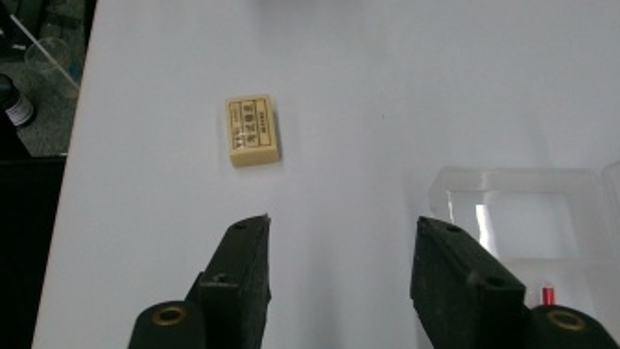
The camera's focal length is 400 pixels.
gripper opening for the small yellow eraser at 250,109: 2.2cm
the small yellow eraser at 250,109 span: 3.5cm
